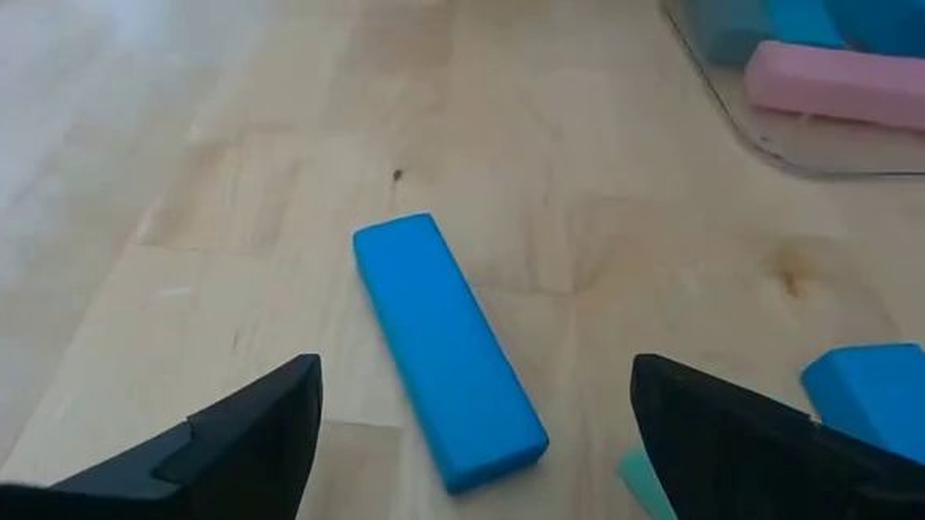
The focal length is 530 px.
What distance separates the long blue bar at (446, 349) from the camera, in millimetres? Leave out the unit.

129

